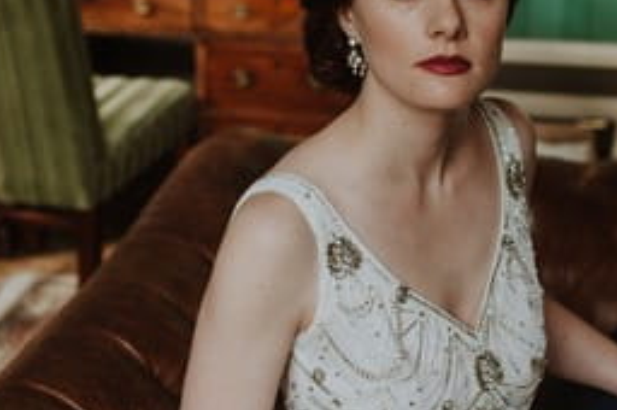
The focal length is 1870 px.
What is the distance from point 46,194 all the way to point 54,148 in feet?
0.41

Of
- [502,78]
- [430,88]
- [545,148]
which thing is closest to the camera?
[430,88]

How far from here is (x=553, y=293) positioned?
117 inches

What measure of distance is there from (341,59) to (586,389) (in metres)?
0.55

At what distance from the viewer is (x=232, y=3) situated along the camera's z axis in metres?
4.81

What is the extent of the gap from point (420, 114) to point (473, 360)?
0.89 ft

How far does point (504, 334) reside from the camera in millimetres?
2054

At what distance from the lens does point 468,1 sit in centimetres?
192

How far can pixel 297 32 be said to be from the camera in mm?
4842

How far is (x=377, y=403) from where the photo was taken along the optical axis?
197 centimetres

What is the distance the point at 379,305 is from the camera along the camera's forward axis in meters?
1.97

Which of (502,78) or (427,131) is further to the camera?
(502,78)

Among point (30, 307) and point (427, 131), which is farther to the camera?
point (30, 307)

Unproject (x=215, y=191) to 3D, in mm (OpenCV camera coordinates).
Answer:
(-143, -20, 2914)

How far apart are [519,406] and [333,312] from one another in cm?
27

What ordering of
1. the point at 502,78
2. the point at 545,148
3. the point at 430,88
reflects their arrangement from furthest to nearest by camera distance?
the point at 502,78
the point at 545,148
the point at 430,88

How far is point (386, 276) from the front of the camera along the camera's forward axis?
1.98 m

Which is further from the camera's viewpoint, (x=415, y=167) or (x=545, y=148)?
(x=545, y=148)

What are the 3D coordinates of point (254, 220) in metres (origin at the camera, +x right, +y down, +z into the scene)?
(-0.05, 0.02, 1.91)

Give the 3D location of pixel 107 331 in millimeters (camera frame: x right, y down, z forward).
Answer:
(-265, 167, 2483)

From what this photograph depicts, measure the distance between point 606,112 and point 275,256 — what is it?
3.70 metres

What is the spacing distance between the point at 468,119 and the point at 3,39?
7.16ft

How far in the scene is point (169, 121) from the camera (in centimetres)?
478
